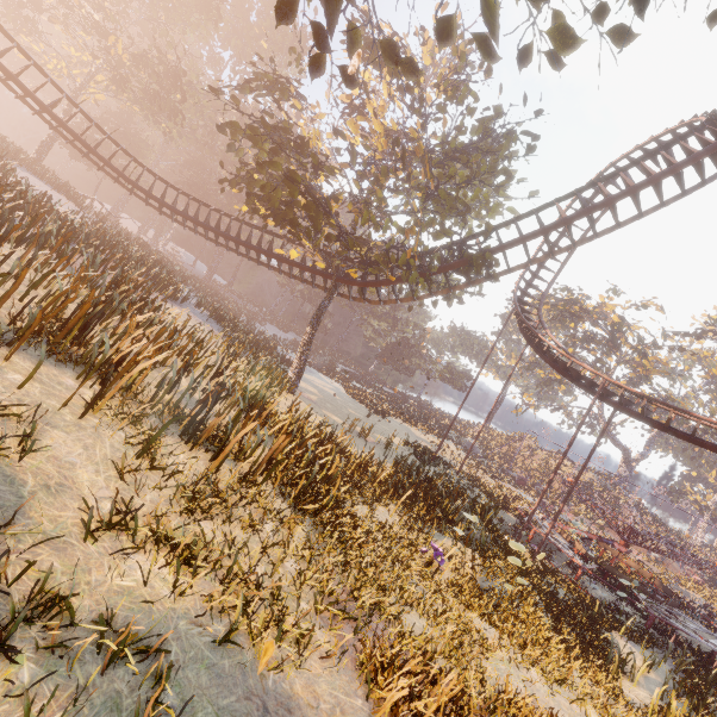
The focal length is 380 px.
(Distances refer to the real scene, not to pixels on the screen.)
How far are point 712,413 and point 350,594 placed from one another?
2132 inches

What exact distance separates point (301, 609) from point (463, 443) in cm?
4911

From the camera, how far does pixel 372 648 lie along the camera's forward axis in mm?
5195

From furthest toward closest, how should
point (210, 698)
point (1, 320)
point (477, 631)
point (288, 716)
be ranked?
point (477, 631), point (1, 320), point (288, 716), point (210, 698)

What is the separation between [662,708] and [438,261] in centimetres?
1763

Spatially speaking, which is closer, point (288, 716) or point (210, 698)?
point (210, 698)

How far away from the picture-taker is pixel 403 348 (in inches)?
2525

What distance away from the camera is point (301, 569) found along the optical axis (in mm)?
5828

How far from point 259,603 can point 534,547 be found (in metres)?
19.8

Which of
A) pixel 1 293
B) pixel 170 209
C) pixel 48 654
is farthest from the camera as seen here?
pixel 170 209

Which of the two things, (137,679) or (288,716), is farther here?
(288,716)

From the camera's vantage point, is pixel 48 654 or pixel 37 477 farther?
pixel 37 477

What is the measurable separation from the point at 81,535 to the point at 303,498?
4.51 meters

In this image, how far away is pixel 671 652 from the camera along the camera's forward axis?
1758cm

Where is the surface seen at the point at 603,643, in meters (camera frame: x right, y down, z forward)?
(9.46, 11.04, 15.10)

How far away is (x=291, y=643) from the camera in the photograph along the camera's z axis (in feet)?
13.3

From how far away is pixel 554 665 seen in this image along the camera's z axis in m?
8.59

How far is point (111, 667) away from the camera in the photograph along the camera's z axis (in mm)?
2783

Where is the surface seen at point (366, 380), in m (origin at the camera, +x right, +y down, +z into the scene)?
(1.15, 3.40, 59.06)

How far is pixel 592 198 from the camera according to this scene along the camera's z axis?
26075 millimetres

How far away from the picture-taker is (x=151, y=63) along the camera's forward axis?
34489 millimetres

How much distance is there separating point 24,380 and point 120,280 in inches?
336

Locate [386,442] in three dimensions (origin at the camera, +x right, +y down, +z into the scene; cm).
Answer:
(183, 554, 2529)
